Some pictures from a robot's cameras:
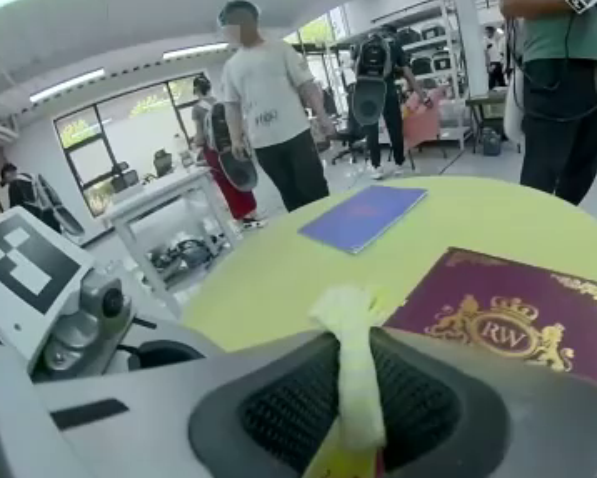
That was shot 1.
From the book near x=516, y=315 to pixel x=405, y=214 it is 27.2cm.
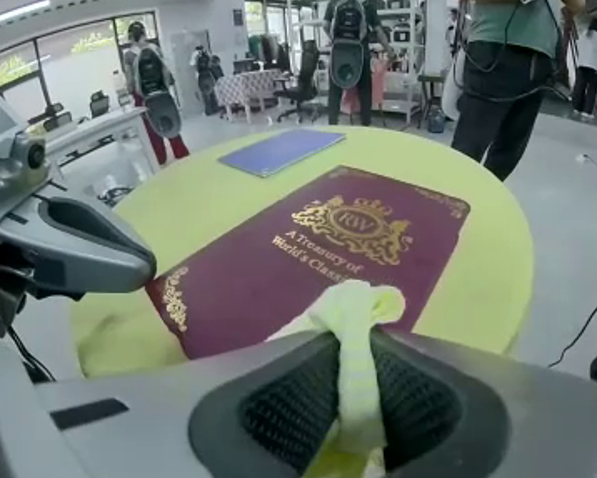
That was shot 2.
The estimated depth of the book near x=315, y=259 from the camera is 17.1cm.
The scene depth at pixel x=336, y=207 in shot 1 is 49.2cm.
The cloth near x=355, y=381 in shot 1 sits 9.3cm from the camera.
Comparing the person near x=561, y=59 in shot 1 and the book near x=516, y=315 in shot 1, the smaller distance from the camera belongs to the book.
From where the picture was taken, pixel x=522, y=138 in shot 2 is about 79.6cm away.
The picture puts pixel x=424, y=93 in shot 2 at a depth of 264.7cm.
